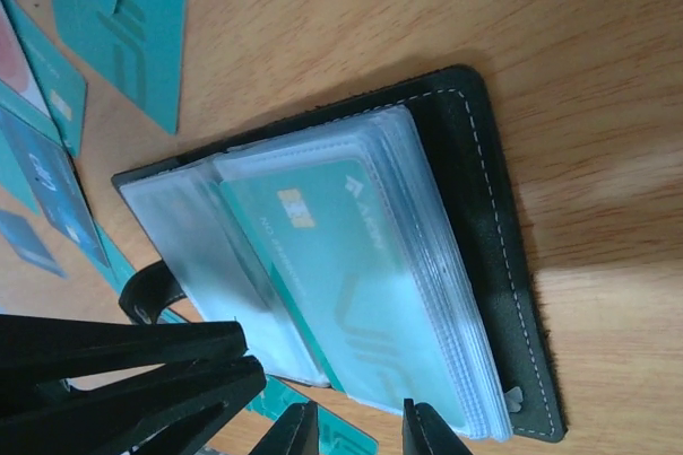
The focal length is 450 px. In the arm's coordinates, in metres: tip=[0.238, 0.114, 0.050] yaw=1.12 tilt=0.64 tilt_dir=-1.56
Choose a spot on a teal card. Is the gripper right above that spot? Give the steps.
Teal card: pixel (130, 44)
Where the gripper would land: (426, 336)
Offset right in the picture ≈ -0.106 m
Offset up in the picture ≈ 0.053 m
Picture right, in the arm's axes = (cos(yaw), sin(yaw)) = (cos(1.12), sin(1.12)) = (0.436, 0.900)
Picture up, in the arm's axes = (-sin(yaw), cos(yaw)) = (-0.900, 0.436)
Move = offset right · picture right + offset up · picture up = -0.106 · (0.436, 0.900) + 0.053 · (-0.900, 0.436) = (-0.094, -0.072) m
Target = tip + move = (0.238, 0.114) + (-0.094, -0.072) = (0.144, 0.042) m
Length of the move = √((-0.094)² + (-0.072)²) = 0.118 m
Lined up (within 0.02 m)? 0.118 ≥ 0.02, so no
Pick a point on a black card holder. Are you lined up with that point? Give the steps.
Black card holder: pixel (447, 102)
Where the gripper would land: (426, 336)
Offset right in the picture ≈ -0.006 m, after correcting for the viewing angle (in raw pixels, the point is right of the landing spot)
Offset up in the picture ≈ 0.057 m
Picture right, in the arm's axes = (cos(yaw), sin(yaw)) = (cos(1.12), sin(1.12)) = (0.436, 0.900)
Picture up, in the arm's axes = (-sin(yaw), cos(yaw)) = (-0.900, 0.436)
Move = offset right · picture right + offset up · picture up = -0.006 · (0.436, 0.900) + 0.057 · (-0.900, 0.436) = (-0.054, 0.019) m
Target = tip + move = (0.238, 0.114) + (-0.054, 0.019) = (0.184, 0.133) m
Length of the move = √((-0.054)² + 0.019²) = 0.057 m
Lined up (within 0.02 m)? 0.057 ≥ 0.02, so no
